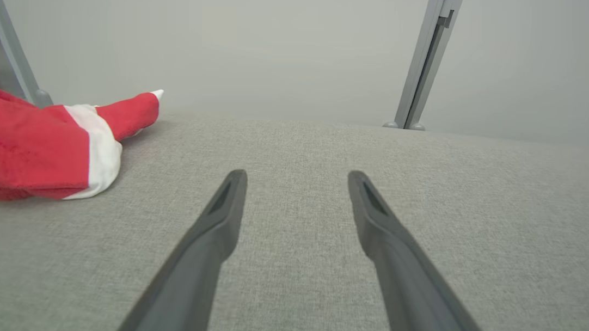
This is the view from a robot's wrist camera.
camera-to-spot at column 317, row 140 distance	33 cm.
the spot at column 182, row 25-the spot at column 354, row 288 closer to camera	The spot at column 354, row 288.
the spot at column 234, row 211/the spot at column 181, row 162 closer to camera	The spot at column 234, row 211.
farther from lens, the spot at column 159, row 199 or the spot at column 514, row 149	The spot at column 514, row 149.
Euclidean distance the spot at column 354, row 288 to the spot at column 182, row 25	65 cm.
